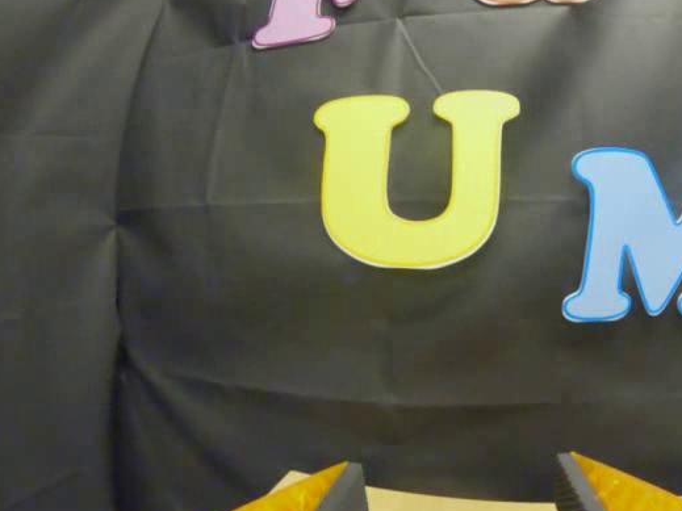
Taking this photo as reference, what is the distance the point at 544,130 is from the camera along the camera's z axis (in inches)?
25.77

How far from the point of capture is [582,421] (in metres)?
0.615

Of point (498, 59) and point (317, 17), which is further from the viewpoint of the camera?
point (317, 17)

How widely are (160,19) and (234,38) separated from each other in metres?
0.374

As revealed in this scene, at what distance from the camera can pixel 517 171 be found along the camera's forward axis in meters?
0.672

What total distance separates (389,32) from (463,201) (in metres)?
0.459

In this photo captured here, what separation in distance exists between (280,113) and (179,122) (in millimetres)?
278

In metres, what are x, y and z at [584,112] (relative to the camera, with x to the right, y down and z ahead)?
(0.416, -0.306, 0.621)

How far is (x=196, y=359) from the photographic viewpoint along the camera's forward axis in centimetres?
86.0

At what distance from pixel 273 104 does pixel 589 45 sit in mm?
655

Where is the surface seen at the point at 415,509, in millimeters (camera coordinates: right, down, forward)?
(101, 508, 610)

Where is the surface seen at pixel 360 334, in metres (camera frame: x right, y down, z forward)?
(0.033, 0.163, 0.759)

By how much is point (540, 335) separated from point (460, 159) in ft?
1.257

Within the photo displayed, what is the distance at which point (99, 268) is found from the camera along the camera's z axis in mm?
903

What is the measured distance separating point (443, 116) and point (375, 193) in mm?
206

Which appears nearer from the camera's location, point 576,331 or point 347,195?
point 576,331

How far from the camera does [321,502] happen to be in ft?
0.365

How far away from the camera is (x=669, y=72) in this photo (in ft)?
1.806

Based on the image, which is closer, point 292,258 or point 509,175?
point 509,175

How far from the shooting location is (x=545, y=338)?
649 mm

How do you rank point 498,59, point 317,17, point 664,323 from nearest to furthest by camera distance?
point 664,323 < point 498,59 < point 317,17

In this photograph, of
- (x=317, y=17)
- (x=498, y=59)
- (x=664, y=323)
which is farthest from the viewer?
(x=317, y=17)

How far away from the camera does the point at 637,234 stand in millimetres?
584
